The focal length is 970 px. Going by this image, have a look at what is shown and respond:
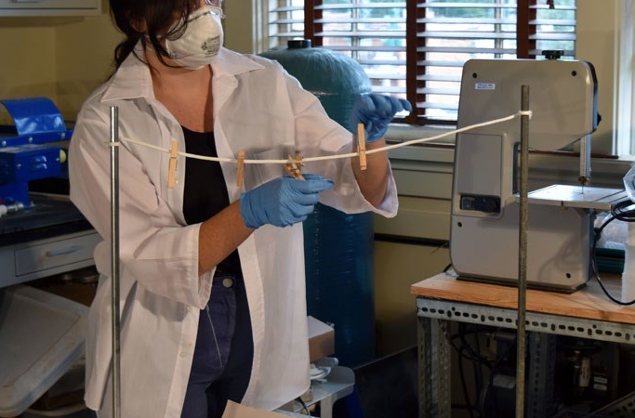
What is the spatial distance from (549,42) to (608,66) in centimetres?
22

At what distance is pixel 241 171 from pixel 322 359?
1.25 meters

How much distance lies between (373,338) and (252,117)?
62.3 inches

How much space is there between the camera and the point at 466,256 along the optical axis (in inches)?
94.0

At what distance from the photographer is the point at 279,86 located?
177cm

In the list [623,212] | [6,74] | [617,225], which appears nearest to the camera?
[623,212]

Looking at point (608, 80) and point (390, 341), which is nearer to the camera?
point (608, 80)

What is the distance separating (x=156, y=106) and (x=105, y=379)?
0.48 meters

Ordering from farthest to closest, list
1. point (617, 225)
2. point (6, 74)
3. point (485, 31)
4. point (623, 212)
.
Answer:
1. point (6, 74)
2. point (485, 31)
3. point (617, 225)
4. point (623, 212)

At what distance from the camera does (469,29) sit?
307 centimetres

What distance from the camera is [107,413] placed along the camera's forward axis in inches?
66.4

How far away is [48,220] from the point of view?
282 cm

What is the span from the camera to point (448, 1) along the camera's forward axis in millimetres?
3092

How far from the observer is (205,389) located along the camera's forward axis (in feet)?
5.53

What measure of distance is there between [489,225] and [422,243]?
2.86ft

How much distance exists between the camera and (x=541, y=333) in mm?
2519

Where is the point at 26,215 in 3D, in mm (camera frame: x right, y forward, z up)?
(-856, 2838, -18)

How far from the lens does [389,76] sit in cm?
323

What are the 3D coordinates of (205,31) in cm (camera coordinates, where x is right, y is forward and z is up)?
(-19, 161, 30)

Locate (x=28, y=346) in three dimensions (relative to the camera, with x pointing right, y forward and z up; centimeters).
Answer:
(-83, 278, -40)

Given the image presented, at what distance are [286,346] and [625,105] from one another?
1496 millimetres

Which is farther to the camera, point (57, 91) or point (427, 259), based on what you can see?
point (57, 91)

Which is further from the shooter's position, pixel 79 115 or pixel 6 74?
pixel 6 74
